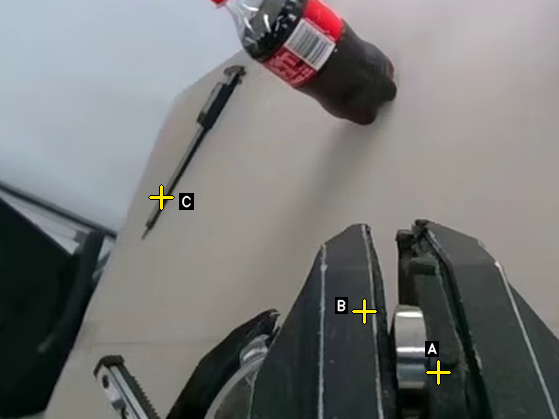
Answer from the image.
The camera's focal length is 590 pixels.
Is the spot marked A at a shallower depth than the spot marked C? yes
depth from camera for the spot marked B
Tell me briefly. 69 mm from the camera.
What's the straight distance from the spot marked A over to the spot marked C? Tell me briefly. Roughly 683 mm.
